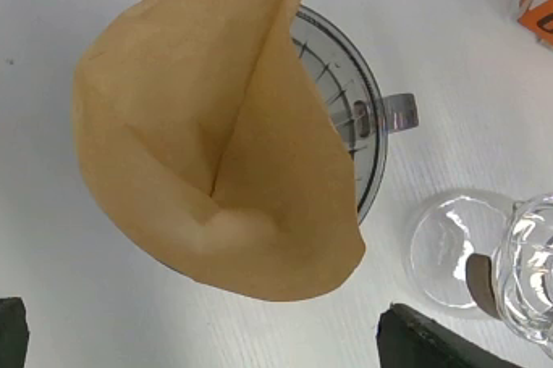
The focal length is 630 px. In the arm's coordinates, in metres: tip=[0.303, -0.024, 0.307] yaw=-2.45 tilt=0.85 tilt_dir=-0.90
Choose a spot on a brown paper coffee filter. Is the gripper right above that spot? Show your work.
Brown paper coffee filter: at (212, 157)
Going straight down, the gripper lands at: (192, 260)
Gap right in the picture ≈ 0.008 m
Gap up in the picture ≈ 0.052 m
Picture right, in the arm's axes = (cos(yaw), sin(yaw)) = (cos(-2.45), sin(-2.45)) = (-0.770, -0.638)
Picture up, in the arm's axes = (-sin(yaw), cos(yaw)) = (0.638, -0.770)
Move = gap right × picture right + gap up × picture up = 0.008 × (-0.770, -0.638) + 0.052 × (0.638, -0.770) = (0.027, -0.045) m
Goal = tip + move = (0.303, -0.024) + (0.027, -0.045) = (0.330, -0.069) m
Distance to move = √(0.027² + (-0.045)²) = 0.052 m
Lined up (within 0.02 m)? 0.052 ≥ 0.02, so no
